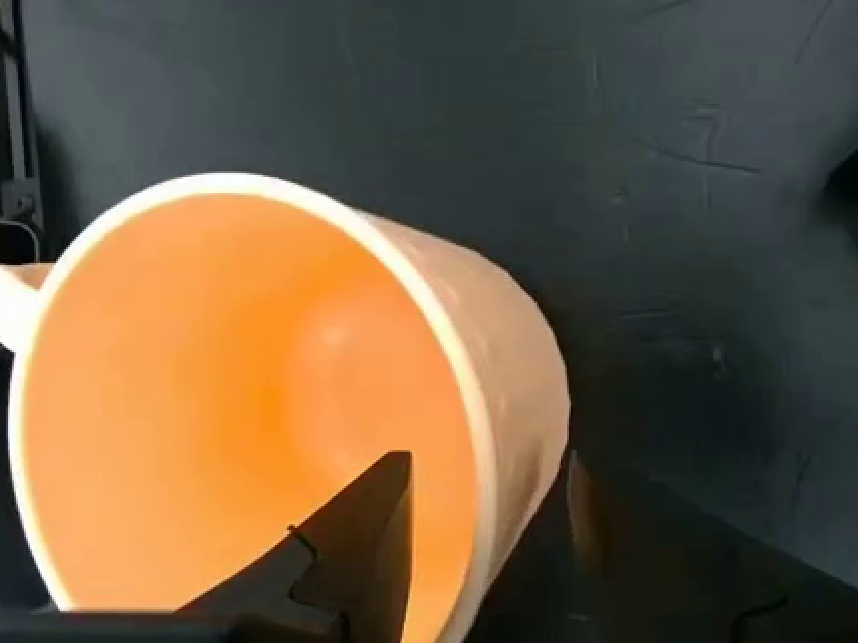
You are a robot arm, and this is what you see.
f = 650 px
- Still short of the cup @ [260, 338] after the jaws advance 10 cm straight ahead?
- nope
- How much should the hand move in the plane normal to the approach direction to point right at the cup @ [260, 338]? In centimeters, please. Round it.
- Correction is 5 cm left and 1 cm up.
